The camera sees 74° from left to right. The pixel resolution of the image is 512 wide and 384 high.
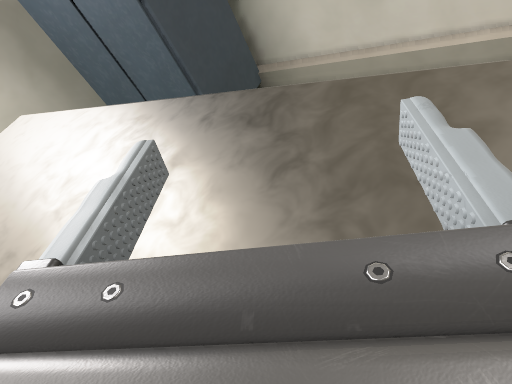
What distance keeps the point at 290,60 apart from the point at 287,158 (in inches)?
77.30

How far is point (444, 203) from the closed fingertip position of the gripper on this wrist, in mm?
74

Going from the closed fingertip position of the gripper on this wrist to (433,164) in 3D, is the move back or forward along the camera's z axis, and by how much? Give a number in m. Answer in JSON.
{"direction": "back", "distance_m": 0.044}

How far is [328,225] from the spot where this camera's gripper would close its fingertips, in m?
0.203

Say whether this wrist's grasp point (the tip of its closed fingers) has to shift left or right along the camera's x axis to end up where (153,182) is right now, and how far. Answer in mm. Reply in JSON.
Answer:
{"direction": "left", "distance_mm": 52}

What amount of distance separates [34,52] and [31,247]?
240.2 cm

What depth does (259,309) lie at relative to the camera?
0.188 ft

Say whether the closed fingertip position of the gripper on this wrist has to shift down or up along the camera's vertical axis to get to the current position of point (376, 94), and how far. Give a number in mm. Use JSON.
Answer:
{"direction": "up", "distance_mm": 102}

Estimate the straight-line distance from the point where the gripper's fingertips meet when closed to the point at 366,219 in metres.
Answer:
0.202

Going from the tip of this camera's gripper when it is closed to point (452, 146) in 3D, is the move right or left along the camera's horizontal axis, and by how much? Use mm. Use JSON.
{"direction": "right", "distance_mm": 51}

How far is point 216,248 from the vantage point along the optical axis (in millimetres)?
376

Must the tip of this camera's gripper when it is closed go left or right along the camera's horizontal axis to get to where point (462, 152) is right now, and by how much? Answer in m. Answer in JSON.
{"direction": "right", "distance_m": 0.052}

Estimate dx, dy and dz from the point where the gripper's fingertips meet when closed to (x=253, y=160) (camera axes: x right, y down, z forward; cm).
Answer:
(-1.1, -1.9, 30.1)

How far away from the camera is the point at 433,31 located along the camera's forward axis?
67.37 inches

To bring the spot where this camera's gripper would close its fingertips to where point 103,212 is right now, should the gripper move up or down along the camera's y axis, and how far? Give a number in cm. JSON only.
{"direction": "down", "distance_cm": 3.0}

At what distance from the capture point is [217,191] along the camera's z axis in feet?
1.445

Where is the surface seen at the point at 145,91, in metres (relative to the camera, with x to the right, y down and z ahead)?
(-0.658, -0.599, 2.028)

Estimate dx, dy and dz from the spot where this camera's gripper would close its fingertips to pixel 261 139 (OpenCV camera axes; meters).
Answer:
(0.000, -0.050, 0.325)

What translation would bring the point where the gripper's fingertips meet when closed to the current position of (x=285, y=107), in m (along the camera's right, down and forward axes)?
(0.036, -0.102, 0.354)

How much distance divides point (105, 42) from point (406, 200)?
1.966 metres
